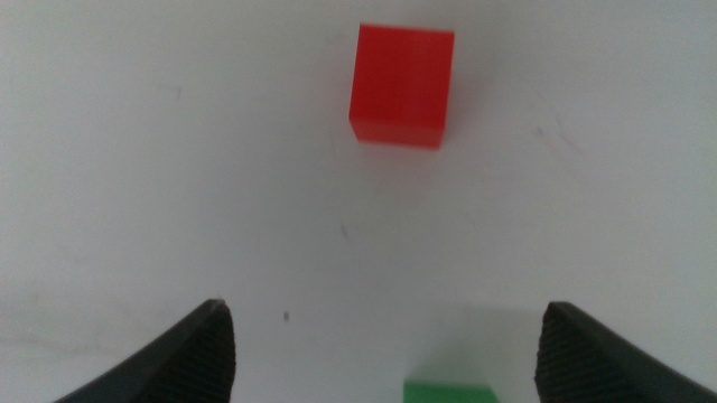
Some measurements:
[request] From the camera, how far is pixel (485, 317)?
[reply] about 297 mm
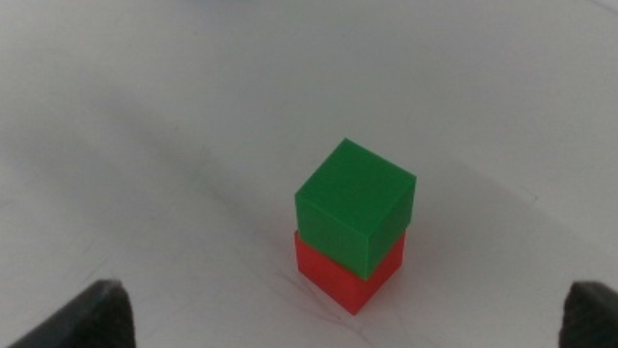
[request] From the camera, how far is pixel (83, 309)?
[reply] about 102 mm
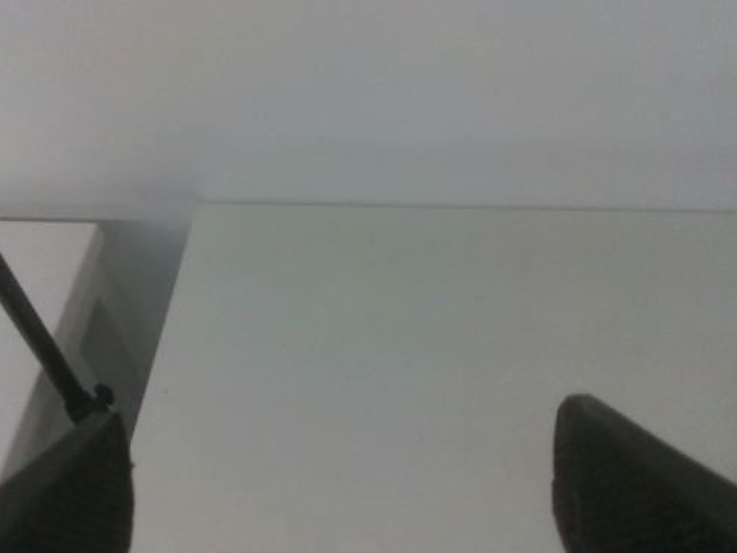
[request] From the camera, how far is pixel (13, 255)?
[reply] about 680 mm
